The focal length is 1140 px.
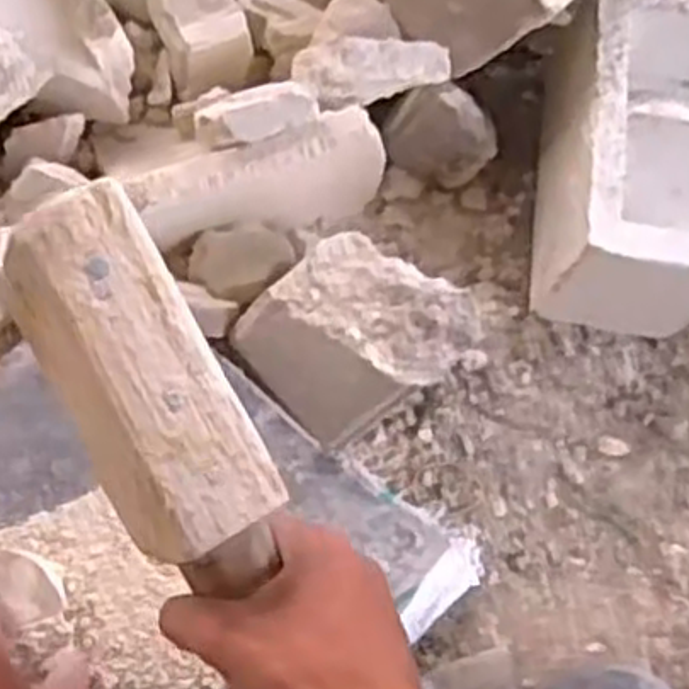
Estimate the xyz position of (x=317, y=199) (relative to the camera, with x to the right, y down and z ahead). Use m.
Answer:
(-0.019, -0.091, 0.749)

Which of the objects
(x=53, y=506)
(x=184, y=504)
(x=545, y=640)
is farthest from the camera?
(x=545, y=640)

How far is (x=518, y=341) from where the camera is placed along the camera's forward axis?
785 millimetres

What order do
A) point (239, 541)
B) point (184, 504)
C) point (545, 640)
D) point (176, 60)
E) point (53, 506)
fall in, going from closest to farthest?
point (184, 504)
point (239, 541)
point (53, 506)
point (545, 640)
point (176, 60)

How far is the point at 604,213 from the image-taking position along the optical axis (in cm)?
71.1

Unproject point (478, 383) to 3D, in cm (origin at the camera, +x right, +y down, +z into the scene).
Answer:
(8.7, 2.7, 76.5)

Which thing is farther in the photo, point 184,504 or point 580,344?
point 580,344

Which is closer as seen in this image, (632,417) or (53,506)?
(53,506)

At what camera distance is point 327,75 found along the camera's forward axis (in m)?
0.73

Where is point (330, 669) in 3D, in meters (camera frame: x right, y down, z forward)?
(-0.004, 0.121, 0.415)

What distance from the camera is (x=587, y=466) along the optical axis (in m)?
0.75

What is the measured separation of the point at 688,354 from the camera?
2.609 feet

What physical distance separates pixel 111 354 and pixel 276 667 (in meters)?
0.13

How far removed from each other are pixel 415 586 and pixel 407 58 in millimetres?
326

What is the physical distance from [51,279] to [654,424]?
18.83 inches

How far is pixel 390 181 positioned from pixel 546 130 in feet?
0.37

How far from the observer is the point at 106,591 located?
0.60 metres

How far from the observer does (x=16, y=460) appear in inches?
24.55

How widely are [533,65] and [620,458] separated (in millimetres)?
296

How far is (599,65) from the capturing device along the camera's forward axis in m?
0.75

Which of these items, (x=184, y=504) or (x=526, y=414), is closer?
(x=184, y=504)

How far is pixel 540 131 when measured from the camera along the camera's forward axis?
32.79 inches

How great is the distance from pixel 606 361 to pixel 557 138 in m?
0.15
